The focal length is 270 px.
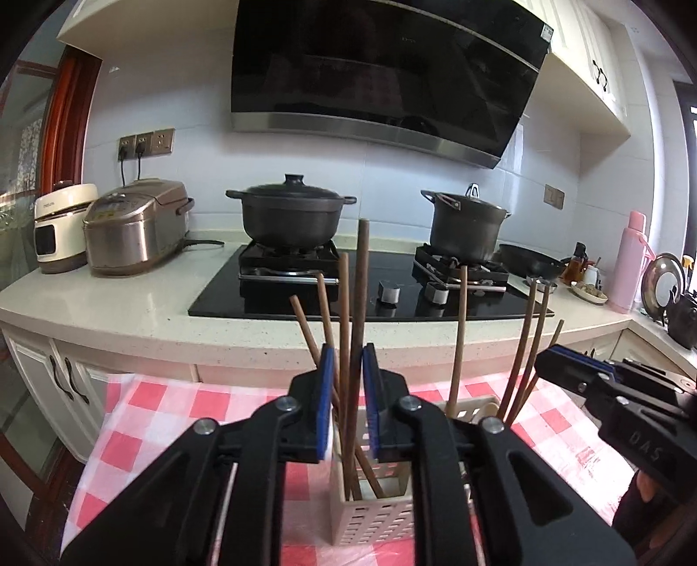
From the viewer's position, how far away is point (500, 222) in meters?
0.61

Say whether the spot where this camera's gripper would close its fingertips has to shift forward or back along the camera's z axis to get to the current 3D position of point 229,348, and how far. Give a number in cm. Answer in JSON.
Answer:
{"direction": "forward", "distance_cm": 20.2}

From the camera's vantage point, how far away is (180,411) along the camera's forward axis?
0.30 m

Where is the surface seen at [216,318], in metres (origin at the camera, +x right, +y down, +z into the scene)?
(-0.205, 0.051, 0.385)

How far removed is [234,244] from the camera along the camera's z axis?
80.2cm

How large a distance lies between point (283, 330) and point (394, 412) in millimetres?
326

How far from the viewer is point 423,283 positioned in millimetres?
635

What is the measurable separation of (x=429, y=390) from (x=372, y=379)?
1.251 feet

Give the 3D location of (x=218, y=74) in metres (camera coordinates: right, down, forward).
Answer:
(-0.439, -0.721, 0.618)

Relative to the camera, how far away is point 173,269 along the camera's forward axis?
0.55m

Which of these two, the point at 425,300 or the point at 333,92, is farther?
the point at 333,92

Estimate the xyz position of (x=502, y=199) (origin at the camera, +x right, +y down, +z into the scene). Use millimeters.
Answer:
(655, -371, 964)

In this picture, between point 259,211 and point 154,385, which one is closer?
point 154,385

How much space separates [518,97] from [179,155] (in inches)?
45.32

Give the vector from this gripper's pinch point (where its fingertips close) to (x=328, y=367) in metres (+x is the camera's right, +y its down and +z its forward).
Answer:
(-0.007, -0.003, -0.027)

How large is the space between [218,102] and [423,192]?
2.389ft

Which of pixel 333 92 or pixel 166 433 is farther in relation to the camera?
pixel 333 92

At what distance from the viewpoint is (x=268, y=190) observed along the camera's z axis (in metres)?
0.51

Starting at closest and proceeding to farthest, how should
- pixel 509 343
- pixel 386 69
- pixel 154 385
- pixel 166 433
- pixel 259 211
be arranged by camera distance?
pixel 166 433
pixel 154 385
pixel 509 343
pixel 259 211
pixel 386 69

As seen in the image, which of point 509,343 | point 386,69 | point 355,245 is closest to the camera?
point 509,343

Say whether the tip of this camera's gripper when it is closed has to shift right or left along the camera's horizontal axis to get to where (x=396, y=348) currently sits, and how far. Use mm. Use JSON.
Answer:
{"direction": "right", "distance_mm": 70}

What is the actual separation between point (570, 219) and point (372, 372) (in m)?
1.59

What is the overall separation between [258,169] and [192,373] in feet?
2.22

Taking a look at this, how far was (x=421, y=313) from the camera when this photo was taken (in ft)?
1.56

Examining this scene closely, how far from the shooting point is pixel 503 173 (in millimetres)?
921

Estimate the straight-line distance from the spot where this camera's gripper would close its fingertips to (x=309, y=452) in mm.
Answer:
67

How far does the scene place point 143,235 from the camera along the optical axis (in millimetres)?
479
